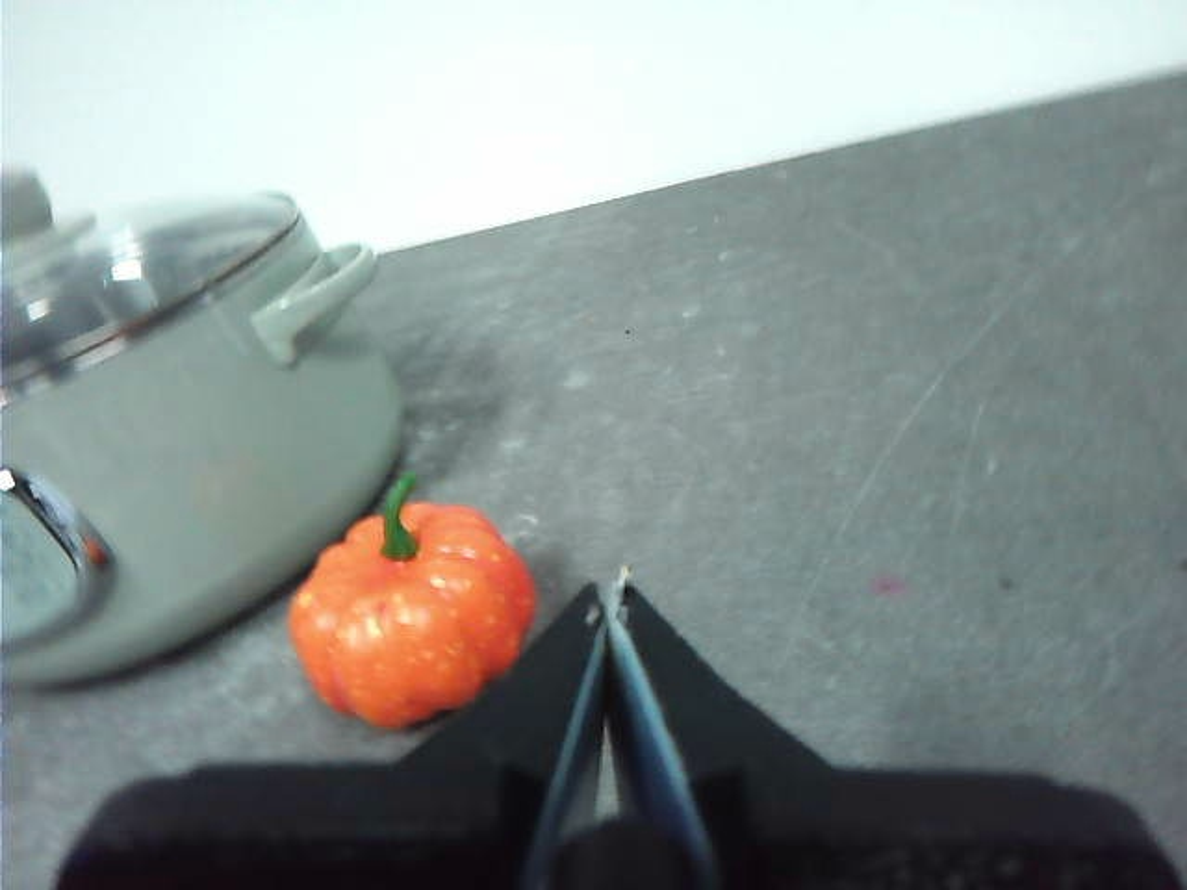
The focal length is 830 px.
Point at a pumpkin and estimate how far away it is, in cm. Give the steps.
Pixel: (410, 622)
Opposite edges: (322, 700), (498, 532)
Span in pixels = √((498 − 322)² + (700 − 532)²) = 243 px
Physical span ≈ 8.1 cm
Depth = focal length × physical span ÷ span in pixels = 830 × 8.1 ÷ 243 = 27.7 cm
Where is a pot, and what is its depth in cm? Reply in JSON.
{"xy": [177, 464], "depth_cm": 32.4}
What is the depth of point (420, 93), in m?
0.746
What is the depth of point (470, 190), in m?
0.796
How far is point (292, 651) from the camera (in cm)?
35.0
